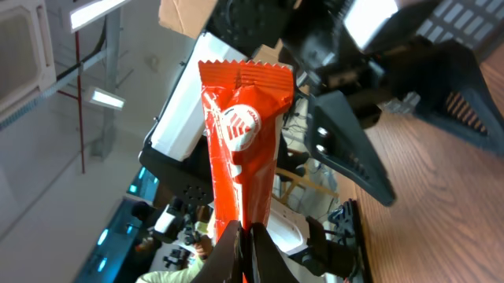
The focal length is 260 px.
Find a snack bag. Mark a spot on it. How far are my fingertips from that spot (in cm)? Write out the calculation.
Where the fingertips would meet: at (249, 234), depth: about 9.5 cm
Snack bag: at (247, 91), depth: about 8.0 cm
Ahead = object depth - fingertip depth = 8.0 - 9.5 = -1.5 cm
Right of the fingertips: about 0.0 cm
Down from the fingertips: about -5.0 cm
Straight-line distance = sqrt(ahead^2 + right^2 + down^2) = sqrt((-1.5)^2 + 0.0^2 + (-5.0)^2) = 5.2 cm
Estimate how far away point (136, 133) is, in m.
4.959
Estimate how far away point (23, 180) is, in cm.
344.0
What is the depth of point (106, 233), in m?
4.617
